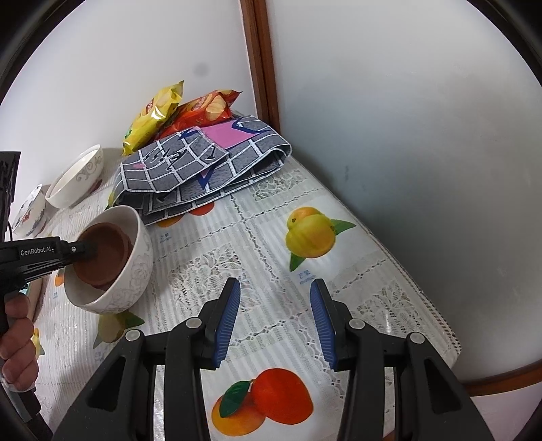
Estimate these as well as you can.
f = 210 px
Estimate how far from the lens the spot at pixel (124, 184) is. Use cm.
That's 20.6 cm.
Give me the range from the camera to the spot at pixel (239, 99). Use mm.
Close to 510 mm.
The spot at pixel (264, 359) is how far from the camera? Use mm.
Somewhere near 145 mm.
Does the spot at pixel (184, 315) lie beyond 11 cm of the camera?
yes
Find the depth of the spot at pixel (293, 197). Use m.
Depth: 0.251 m.
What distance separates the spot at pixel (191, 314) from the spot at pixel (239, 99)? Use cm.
My estimate is 56.9 cm.
